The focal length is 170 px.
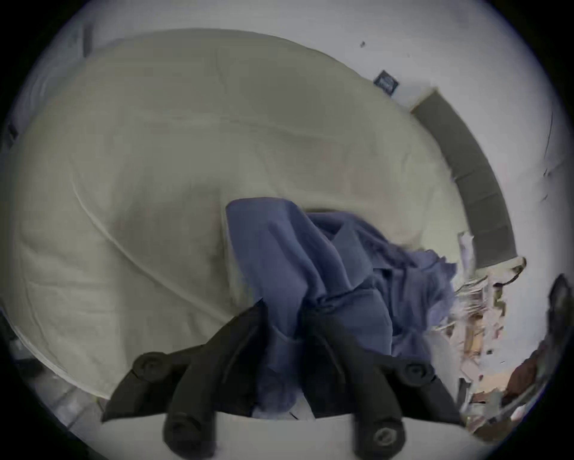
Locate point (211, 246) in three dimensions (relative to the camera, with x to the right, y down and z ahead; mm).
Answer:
(-60, 12, 124)

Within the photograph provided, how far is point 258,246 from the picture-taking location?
0.322 feet

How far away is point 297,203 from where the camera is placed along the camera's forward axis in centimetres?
16.7

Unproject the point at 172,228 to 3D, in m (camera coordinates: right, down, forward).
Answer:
(-0.089, -0.001, 0.113)

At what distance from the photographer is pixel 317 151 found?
0.203 m

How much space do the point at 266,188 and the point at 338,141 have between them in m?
0.158

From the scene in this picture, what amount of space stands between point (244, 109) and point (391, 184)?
0.273m

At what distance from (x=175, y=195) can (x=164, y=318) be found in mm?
98

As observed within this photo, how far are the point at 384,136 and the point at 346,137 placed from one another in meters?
0.193

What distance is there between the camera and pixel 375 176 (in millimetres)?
251

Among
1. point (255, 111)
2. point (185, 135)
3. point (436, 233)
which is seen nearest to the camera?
point (185, 135)

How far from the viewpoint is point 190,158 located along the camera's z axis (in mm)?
132

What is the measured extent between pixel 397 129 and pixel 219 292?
67.3cm

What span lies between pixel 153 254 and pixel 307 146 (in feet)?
0.659

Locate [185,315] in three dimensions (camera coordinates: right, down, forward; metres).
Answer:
(-0.078, 0.065, 0.103)

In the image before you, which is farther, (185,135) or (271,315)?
(185,135)

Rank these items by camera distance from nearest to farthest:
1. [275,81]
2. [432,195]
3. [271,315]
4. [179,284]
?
[271,315] < [179,284] < [275,81] < [432,195]

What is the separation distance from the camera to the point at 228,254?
5.07 inches

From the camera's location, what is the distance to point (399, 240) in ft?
0.780

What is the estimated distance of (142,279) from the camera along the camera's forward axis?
0.304ft

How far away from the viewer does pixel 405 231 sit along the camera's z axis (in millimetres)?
253

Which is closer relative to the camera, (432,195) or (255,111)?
(255,111)

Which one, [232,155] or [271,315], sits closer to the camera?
[271,315]
